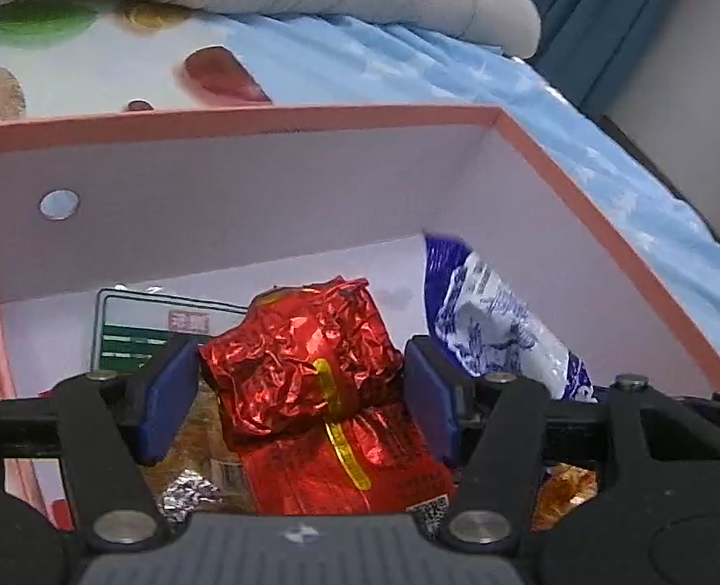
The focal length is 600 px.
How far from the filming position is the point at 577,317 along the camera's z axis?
0.35 meters

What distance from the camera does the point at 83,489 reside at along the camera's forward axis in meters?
0.07

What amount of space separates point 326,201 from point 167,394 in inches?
9.55

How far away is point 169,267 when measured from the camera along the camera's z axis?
316 millimetres

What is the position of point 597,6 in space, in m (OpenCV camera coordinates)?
(0.876, -0.986, 1.855)

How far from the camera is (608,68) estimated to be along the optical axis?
197.2 centimetres

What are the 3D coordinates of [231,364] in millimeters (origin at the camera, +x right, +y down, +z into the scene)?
(-31, 18, 144)

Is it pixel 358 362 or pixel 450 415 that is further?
pixel 358 362

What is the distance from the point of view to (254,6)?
1.754 feet

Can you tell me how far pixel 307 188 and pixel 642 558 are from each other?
0.29 m

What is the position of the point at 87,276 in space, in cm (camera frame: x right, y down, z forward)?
(-13.9, -0.6, 28.8)

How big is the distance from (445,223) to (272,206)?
0.489ft

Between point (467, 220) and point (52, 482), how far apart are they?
1.001 ft

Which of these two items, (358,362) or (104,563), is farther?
(358,362)

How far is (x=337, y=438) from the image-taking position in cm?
14.6

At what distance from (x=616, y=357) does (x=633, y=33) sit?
1966 millimetres

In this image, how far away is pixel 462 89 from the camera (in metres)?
0.60

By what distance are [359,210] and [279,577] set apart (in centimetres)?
31.9

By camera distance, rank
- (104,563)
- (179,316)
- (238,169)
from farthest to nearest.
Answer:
(179,316) → (238,169) → (104,563)

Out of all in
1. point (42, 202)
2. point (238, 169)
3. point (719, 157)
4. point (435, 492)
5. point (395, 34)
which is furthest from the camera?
point (719, 157)

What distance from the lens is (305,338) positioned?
15.1 cm

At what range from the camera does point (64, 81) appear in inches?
15.51

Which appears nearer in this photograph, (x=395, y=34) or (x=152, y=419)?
(x=152, y=419)
